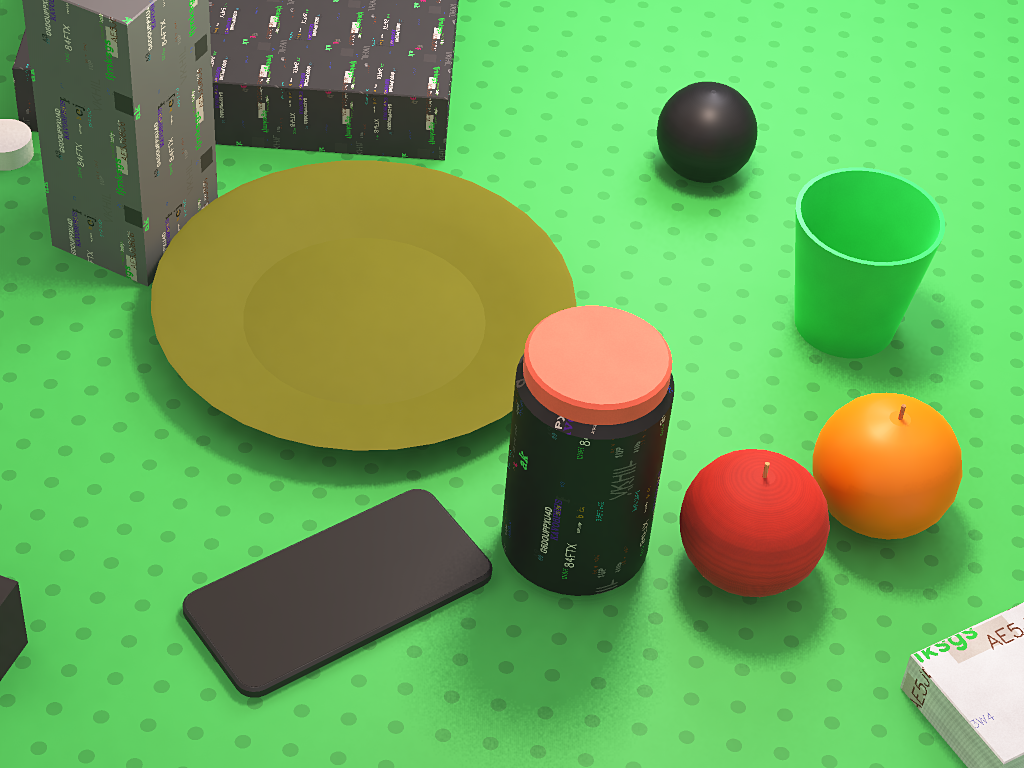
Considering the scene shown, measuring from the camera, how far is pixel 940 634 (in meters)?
1.148

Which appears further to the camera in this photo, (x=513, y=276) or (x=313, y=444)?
(x=513, y=276)

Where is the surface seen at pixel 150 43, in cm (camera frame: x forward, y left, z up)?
(119.2, 20.5, 19.3)

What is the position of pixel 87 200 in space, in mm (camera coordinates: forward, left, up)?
(1276, 258, 111)

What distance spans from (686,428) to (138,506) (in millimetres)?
323

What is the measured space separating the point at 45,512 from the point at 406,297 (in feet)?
0.879

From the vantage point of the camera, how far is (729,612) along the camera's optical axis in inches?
45.25

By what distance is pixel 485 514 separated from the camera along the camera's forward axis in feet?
3.898

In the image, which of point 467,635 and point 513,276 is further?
point 513,276

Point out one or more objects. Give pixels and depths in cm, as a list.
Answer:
- phone [335,592]: 113.1 cm
- jar [586,449]: 106.1 cm

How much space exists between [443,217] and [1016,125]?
0.424 m

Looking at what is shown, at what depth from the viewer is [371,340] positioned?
50.22 inches

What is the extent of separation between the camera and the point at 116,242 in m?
1.288

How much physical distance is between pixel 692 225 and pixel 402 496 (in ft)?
1.025

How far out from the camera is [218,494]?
3.891 ft

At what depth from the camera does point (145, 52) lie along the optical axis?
3.907 ft

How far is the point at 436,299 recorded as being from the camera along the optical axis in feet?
4.281
